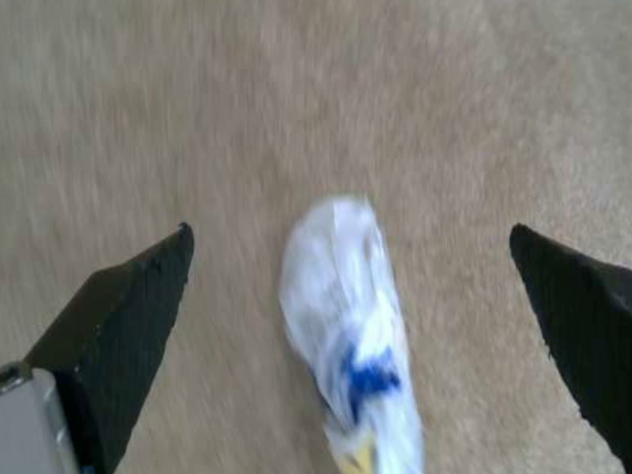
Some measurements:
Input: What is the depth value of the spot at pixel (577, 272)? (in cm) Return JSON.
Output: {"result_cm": 9.5}
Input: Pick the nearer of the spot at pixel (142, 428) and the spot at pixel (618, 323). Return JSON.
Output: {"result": "spot at pixel (618, 323)"}
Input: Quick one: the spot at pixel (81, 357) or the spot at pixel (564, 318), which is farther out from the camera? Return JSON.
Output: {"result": "spot at pixel (564, 318)"}
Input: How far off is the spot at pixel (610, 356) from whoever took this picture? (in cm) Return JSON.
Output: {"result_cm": 8.5}
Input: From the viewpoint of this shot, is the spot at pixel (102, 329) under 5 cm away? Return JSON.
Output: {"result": false}
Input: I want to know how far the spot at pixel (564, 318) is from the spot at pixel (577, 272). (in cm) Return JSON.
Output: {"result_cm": 1.0}
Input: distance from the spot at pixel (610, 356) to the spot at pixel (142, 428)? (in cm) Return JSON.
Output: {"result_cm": 26.6}
